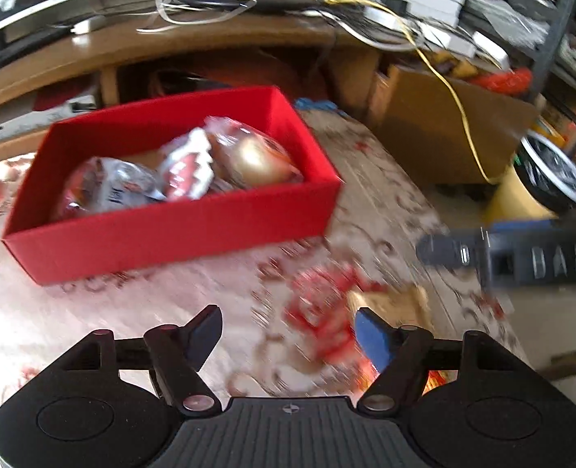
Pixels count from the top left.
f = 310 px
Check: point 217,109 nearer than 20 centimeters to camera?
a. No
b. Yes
a
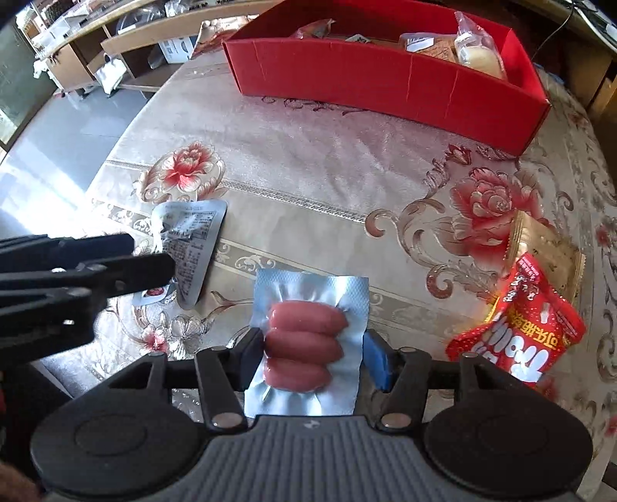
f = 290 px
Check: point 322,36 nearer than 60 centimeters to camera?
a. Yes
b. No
a
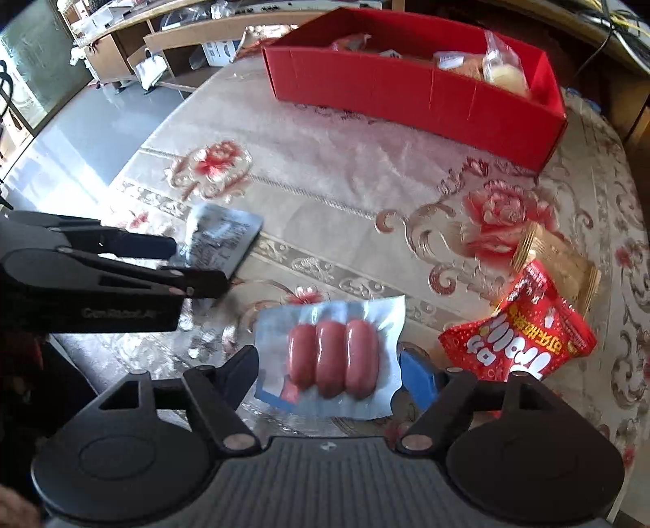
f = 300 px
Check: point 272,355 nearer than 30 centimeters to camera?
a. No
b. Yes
b
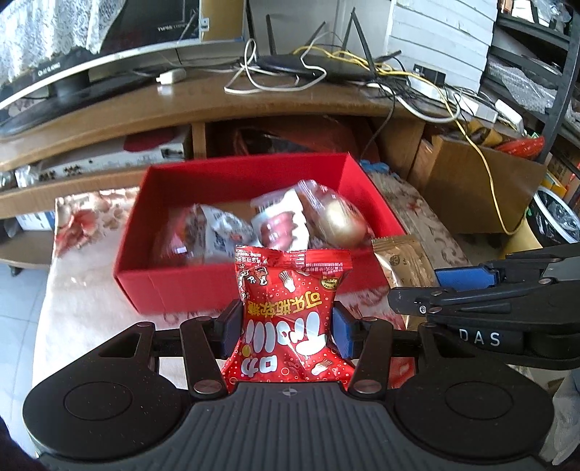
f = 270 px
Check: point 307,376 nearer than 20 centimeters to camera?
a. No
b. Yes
b
